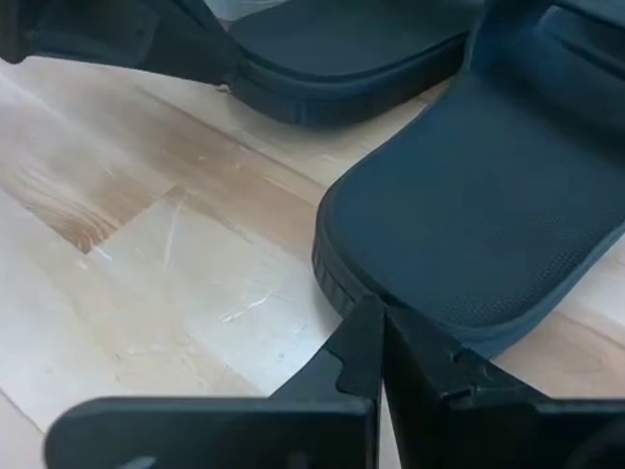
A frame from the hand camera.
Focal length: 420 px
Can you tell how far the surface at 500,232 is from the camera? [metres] 0.128m
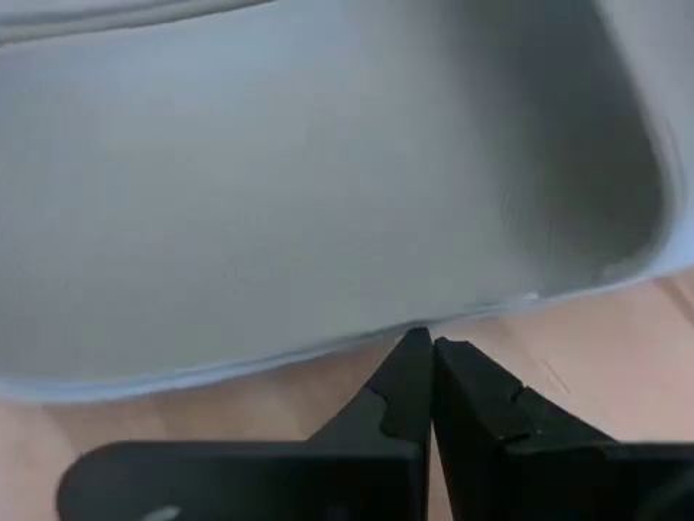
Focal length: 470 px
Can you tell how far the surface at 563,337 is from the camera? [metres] 0.131m
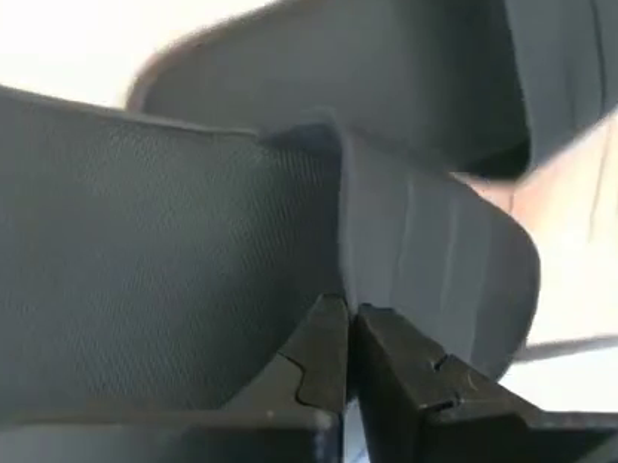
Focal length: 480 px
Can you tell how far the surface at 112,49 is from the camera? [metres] 0.169m
